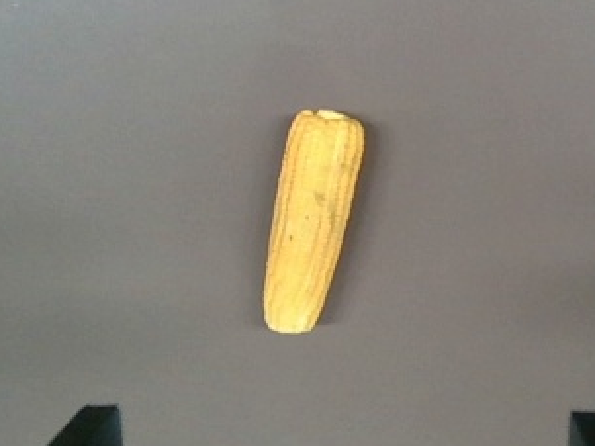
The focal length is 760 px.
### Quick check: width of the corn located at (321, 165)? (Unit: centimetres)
4.8 cm

